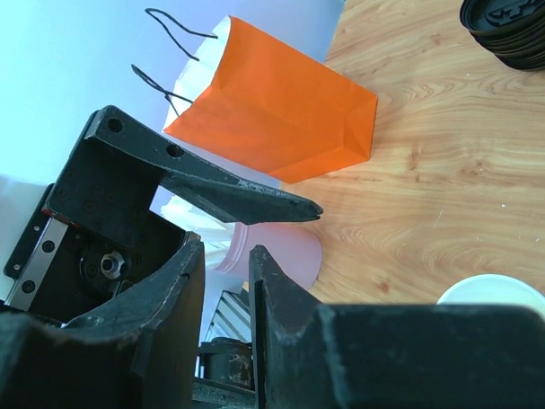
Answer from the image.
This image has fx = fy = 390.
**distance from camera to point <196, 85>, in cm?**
56.2 cm.

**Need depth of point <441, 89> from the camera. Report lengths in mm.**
517 mm.

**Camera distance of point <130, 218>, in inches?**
7.9 in.

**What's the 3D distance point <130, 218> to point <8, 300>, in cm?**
6.7 cm.

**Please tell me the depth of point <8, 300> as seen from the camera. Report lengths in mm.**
164 mm.

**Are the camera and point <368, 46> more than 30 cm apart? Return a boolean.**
True

